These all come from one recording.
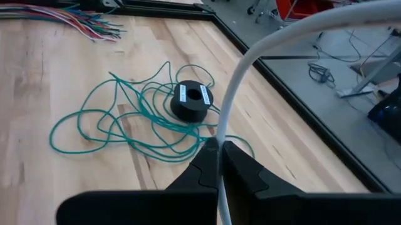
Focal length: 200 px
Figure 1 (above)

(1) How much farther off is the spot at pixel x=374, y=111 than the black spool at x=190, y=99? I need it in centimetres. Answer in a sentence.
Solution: Along the depth axis, the spot at pixel x=374, y=111 lies beyond the black spool at x=190, y=99 by 167.6 cm.
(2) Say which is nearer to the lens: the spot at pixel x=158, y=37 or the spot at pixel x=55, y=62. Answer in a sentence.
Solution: Looking at the spot at pixel x=158, y=37 and the spot at pixel x=55, y=62, what sits nearer the lens is the spot at pixel x=55, y=62.
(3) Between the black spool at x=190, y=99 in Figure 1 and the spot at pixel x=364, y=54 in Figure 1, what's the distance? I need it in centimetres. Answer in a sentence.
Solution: The real-world distance between the black spool at x=190, y=99 in Figure 1 and the spot at pixel x=364, y=54 in Figure 1 is approximately 409.2 cm.
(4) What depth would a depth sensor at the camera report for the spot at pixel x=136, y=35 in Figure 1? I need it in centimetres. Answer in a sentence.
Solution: The distance from the camera to the spot at pixel x=136, y=35 in Figure 1 comes out to 49.5 cm.
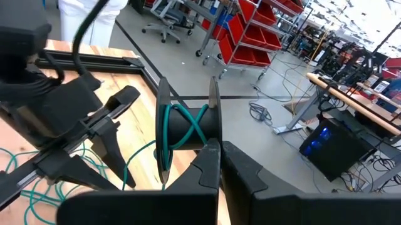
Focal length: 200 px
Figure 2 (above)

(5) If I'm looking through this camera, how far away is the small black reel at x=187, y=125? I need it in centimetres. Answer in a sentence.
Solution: From where the picture was taken, the small black reel at x=187, y=125 is about 12.4 cm away.
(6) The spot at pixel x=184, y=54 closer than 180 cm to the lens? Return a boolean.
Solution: false
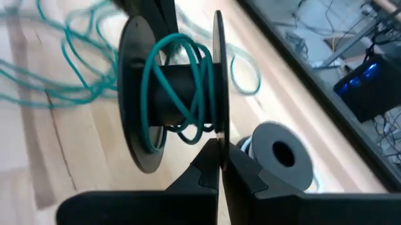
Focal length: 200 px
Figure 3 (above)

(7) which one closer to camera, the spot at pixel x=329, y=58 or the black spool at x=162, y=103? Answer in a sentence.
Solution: Measured from the camera, the closer of the spot at pixel x=329, y=58 and the black spool at x=162, y=103 is the black spool at x=162, y=103.
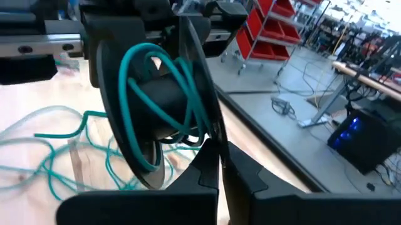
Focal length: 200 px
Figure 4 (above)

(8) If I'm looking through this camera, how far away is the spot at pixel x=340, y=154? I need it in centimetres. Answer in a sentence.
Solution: The spot at pixel x=340, y=154 lies at roughly 213.2 cm from the camera.
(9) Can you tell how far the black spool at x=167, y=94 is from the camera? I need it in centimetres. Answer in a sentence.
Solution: The black spool at x=167, y=94 sits 11.2 cm from the camera.
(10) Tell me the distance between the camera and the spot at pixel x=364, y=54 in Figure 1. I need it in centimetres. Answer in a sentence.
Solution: The estimated depth of the spot at pixel x=364, y=54 in Figure 1 from the camera is 327.5 cm.
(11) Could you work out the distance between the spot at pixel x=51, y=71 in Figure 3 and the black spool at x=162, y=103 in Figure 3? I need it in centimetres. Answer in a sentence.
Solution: The segment joining the spot at pixel x=51, y=71 in Figure 3 and the black spool at x=162, y=103 in Figure 3 has a length of 14.0 cm.
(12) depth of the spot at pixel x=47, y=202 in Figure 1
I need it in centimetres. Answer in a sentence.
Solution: In camera coordinates, the spot at pixel x=47, y=202 in Figure 1 has a depth of 21.7 cm.
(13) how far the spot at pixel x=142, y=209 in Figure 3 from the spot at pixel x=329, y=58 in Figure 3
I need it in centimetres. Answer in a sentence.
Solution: A string stretched from the spot at pixel x=142, y=209 in Figure 3 to the spot at pixel x=329, y=58 in Figure 3 would measure 283.7 cm.
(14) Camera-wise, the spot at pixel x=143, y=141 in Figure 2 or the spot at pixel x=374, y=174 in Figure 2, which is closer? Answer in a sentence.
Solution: Between the spot at pixel x=143, y=141 in Figure 2 and the spot at pixel x=374, y=174 in Figure 2, the lens is nearest to the spot at pixel x=143, y=141 in Figure 2.
